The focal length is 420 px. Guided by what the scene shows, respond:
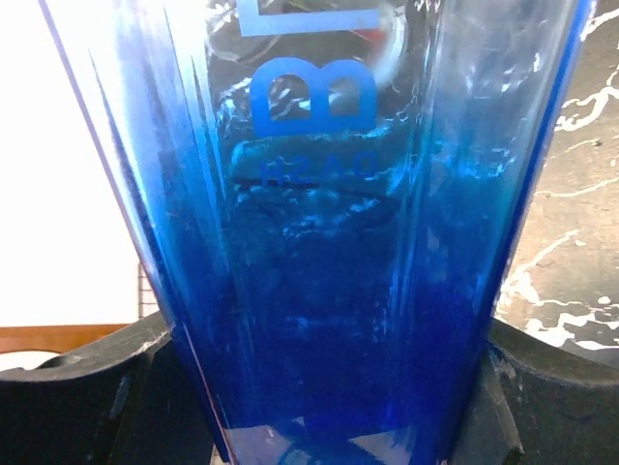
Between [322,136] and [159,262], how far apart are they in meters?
0.033

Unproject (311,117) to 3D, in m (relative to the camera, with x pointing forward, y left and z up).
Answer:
(0.062, 0.000, 0.017)

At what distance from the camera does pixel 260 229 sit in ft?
0.228

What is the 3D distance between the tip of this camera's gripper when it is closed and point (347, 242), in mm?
79

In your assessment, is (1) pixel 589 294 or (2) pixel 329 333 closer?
(2) pixel 329 333

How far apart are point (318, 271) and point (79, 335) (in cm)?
44.7

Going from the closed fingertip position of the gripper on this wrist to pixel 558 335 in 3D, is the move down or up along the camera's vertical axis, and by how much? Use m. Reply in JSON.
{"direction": "down", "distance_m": 0.043}

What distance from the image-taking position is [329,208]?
6.9 centimetres

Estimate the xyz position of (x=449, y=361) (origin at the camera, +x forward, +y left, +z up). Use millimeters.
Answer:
(84, -29, -27)

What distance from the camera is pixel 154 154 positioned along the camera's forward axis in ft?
0.207

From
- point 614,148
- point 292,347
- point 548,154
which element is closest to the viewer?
point 292,347

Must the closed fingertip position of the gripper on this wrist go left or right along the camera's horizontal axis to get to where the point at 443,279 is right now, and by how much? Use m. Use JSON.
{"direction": "right", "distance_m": 0.018}

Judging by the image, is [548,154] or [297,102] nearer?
[297,102]

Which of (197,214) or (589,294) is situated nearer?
(197,214)

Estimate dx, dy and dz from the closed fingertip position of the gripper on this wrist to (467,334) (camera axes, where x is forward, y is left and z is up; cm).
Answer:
(-6.8, -2.5, -0.1)

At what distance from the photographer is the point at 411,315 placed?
0.256 ft

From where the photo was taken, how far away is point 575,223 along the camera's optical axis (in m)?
0.243

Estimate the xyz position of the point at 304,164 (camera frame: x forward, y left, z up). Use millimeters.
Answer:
(65, 1, 11)

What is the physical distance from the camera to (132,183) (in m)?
0.065

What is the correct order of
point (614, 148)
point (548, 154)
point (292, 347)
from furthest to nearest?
point (548, 154)
point (614, 148)
point (292, 347)

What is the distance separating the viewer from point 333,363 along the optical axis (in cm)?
8.4

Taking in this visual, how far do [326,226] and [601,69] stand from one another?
26.3cm

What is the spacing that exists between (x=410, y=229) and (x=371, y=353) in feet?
0.092

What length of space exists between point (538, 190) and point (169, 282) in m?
0.261

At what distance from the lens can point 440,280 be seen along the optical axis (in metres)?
0.075

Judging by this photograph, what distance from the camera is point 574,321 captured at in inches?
9.36
